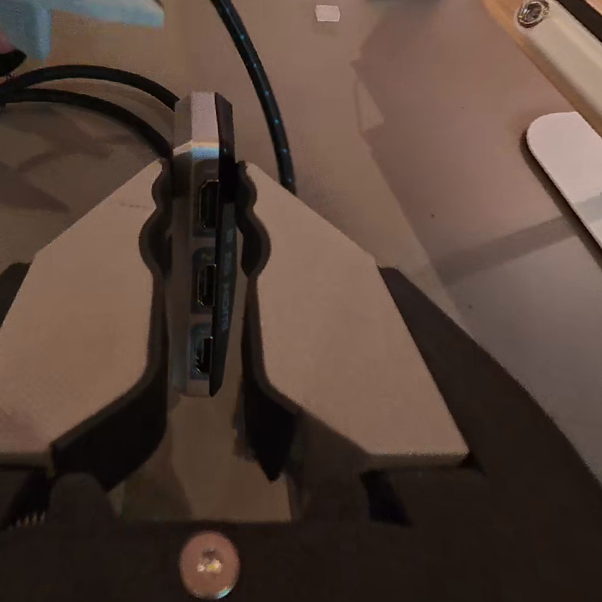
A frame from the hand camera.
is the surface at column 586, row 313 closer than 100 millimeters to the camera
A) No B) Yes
A

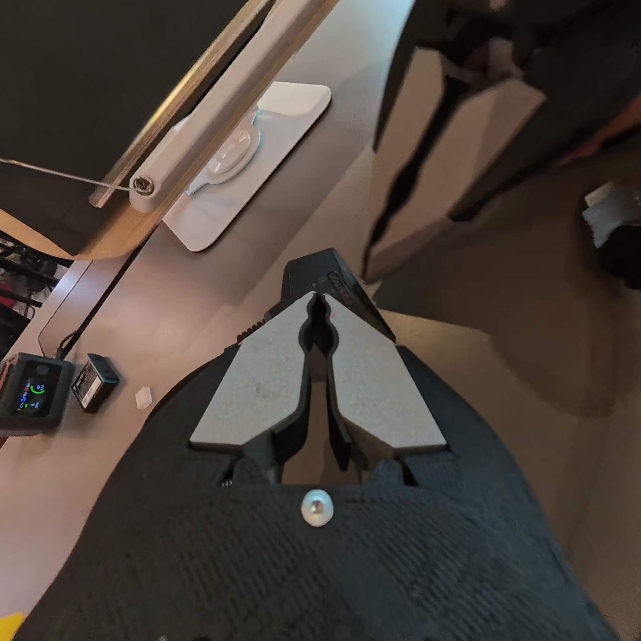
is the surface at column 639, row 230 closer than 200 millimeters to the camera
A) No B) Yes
B

